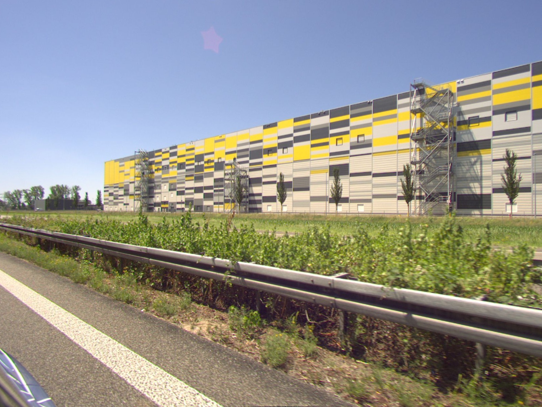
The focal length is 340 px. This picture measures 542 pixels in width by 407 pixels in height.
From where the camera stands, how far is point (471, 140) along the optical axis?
6703cm

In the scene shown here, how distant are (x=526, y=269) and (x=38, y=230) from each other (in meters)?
13.5

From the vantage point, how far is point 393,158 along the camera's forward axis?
3089 inches

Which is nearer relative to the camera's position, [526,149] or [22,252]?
[22,252]

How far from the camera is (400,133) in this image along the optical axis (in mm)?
77623

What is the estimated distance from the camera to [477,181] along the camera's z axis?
66.2 metres

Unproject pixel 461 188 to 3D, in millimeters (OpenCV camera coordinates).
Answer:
(39451, -2949, 68302)

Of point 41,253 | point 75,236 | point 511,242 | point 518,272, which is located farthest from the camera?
point 511,242

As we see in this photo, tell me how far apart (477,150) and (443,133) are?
7837 mm

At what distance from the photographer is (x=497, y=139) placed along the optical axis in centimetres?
6402

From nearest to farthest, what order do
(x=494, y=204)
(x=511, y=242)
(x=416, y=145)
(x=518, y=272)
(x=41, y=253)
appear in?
(x=518, y=272), (x=41, y=253), (x=511, y=242), (x=494, y=204), (x=416, y=145)

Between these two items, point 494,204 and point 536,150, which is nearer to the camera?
point 536,150

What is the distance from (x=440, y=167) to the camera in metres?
71.1

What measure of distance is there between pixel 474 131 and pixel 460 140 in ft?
9.40

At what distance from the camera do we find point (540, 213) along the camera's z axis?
194 feet

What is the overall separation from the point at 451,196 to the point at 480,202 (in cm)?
554

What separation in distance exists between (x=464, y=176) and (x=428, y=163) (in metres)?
7.81

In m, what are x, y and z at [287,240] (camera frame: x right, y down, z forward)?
(0.31, 0.68, 6.28)

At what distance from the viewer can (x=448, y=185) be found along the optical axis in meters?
70.0

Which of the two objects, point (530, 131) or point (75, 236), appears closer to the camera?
point (75, 236)

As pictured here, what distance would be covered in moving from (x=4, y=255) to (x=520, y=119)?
7694cm

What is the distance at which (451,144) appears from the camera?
69808 millimetres

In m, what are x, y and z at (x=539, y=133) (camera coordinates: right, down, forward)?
(48.93, -12.31, 59.40)
